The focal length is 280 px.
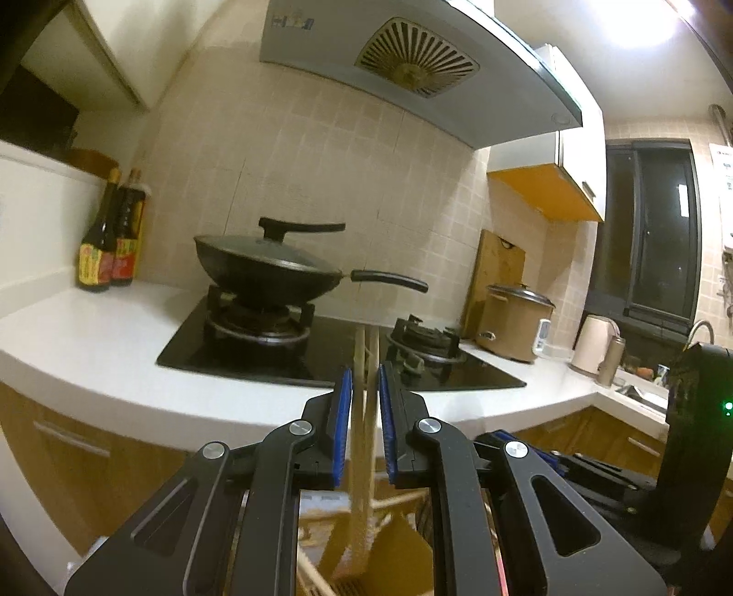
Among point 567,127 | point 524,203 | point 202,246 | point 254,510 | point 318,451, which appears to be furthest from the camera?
point 524,203

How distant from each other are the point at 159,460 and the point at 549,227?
1.69 metres

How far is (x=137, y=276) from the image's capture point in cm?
61.9

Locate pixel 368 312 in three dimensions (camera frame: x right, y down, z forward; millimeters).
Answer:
(6, 30, 946)

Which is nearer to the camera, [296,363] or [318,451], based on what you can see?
[318,451]

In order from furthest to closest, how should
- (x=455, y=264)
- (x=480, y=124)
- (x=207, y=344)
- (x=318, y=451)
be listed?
1. (x=455, y=264)
2. (x=480, y=124)
3. (x=207, y=344)
4. (x=318, y=451)

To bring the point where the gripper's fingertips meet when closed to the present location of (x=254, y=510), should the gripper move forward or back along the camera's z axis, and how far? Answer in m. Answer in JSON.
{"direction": "back", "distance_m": 0.085}

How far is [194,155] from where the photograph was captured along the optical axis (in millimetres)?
618

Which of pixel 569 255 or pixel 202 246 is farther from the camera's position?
pixel 569 255

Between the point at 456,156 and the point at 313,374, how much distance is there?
3.188ft

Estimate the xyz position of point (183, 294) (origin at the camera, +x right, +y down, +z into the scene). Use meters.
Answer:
(-0.479, -0.025, 0.627)

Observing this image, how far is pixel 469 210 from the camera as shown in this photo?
1.02 m

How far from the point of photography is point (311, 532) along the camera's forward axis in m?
0.12

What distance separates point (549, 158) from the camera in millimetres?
730

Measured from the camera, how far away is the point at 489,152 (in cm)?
100.8

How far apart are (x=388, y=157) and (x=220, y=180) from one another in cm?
53.7

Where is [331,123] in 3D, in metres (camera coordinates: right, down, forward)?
(-0.108, -0.567, 0.752)

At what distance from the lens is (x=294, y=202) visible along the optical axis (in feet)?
2.54

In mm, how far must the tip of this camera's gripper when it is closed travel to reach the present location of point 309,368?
302

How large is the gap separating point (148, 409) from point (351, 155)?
84.7 centimetres

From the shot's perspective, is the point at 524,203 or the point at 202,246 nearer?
the point at 202,246

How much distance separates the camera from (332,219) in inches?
32.68

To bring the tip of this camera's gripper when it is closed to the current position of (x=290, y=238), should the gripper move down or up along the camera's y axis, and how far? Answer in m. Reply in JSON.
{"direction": "up", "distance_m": 0.228}

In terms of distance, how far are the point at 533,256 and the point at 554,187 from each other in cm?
43.3

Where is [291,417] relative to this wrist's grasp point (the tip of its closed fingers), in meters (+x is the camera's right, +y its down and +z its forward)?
(-0.080, 0.087, 0.147)

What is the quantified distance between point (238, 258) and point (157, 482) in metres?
0.34

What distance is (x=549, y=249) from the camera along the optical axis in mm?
1236
